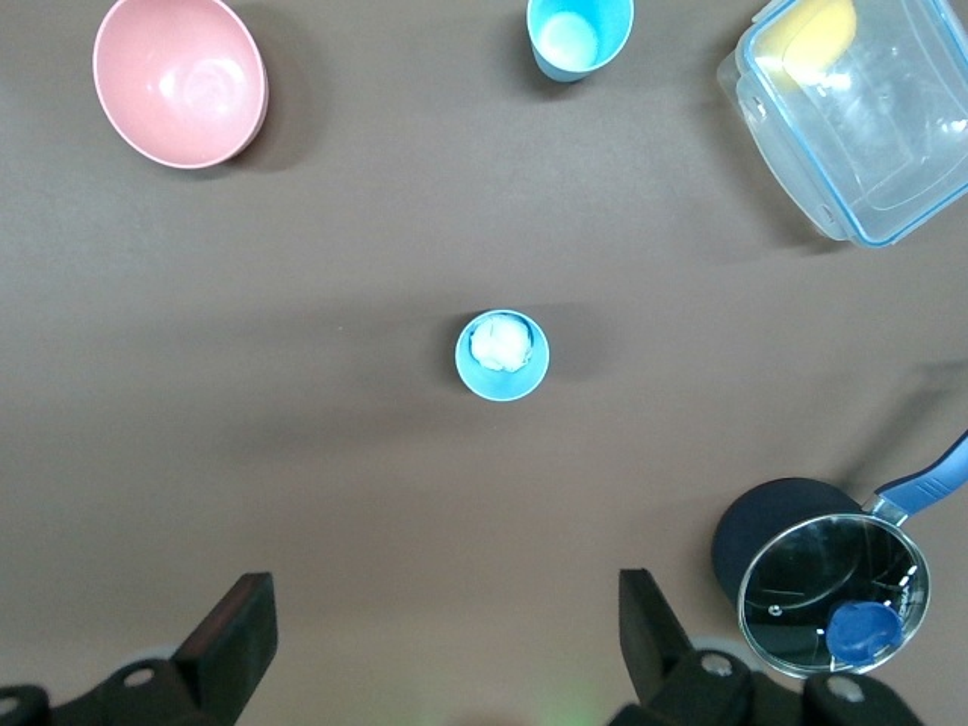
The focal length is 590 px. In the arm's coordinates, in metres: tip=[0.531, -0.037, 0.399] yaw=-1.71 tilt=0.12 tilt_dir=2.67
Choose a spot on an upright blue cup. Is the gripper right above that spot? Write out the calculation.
Upright blue cup: at (502, 356)
Spot straight below the gripper: (488, 333)
Gap right in the picture ≈ 0.013 m
Gap up in the picture ≈ -0.021 m
Picture right, in the arm's axes = (cos(yaw), sin(yaw)) = (cos(-1.71), sin(-1.71)) = (-0.139, -0.990)
Picture up, in the arm's axes = (-sin(yaw), cos(yaw)) = (0.990, -0.139)
Move = gap right * picture right + gap up * picture up = 0.013 * (-0.139, -0.990) + (-0.021) * (0.990, -0.139) = (-0.023, -0.010) m
Target = tip + move = (0.531, -0.037) + (-0.023, -0.010) = (0.508, -0.047) m
Length of the move = sqrt((-0.023)^2 + (-0.010)^2) = 0.025 m
Lined up (within 0.02 m)? 0.025 >= 0.02, so no
